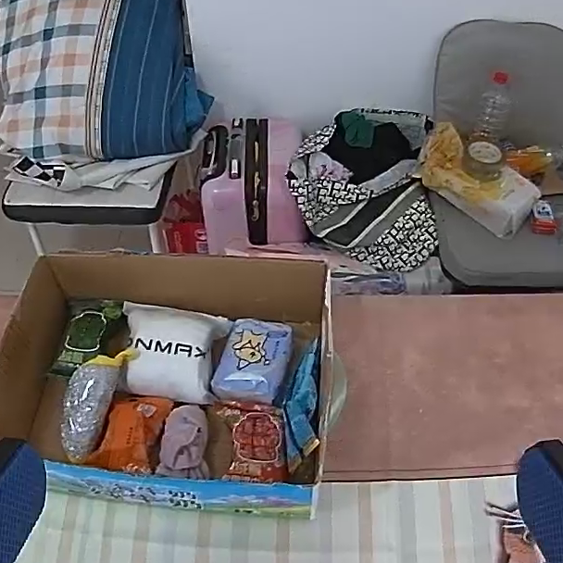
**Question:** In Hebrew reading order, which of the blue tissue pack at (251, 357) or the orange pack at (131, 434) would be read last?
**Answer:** the orange pack

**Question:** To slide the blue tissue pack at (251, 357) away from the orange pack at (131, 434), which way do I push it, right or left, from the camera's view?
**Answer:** right

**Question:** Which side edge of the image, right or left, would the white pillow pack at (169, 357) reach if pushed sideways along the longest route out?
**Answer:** right

